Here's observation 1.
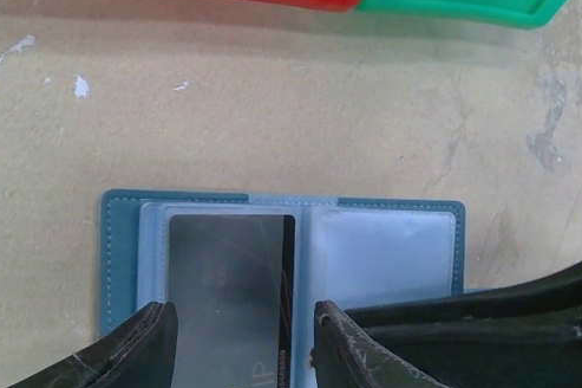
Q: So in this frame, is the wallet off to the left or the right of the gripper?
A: Left.
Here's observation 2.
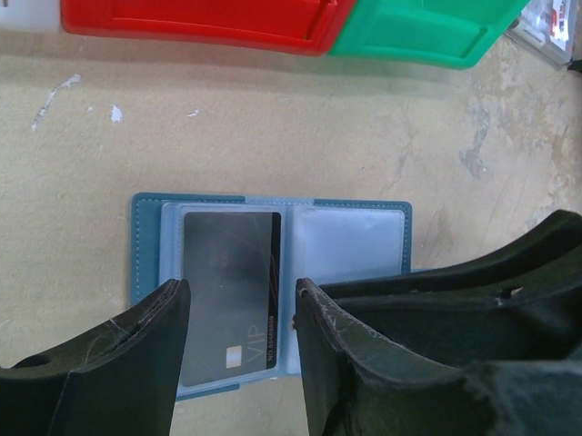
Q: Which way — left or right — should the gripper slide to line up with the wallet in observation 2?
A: Left.
